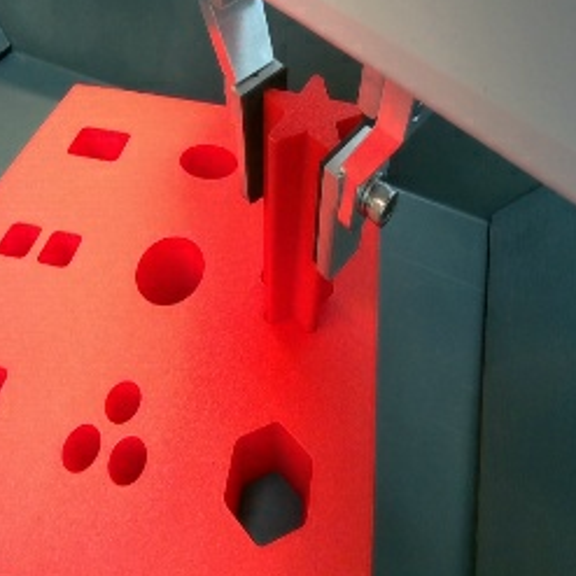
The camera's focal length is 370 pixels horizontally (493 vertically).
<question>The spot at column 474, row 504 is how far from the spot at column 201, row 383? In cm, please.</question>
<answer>14.8 cm</answer>
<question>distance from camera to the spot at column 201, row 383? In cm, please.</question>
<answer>16.4 cm</answer>
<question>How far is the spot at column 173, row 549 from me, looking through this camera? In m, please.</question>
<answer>0.131 m</answer>
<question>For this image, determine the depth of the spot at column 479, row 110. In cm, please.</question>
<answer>6.6 cm</answer>
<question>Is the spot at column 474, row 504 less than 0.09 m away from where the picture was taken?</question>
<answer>no</answer>
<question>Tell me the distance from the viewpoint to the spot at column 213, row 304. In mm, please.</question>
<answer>184 mm</answer>
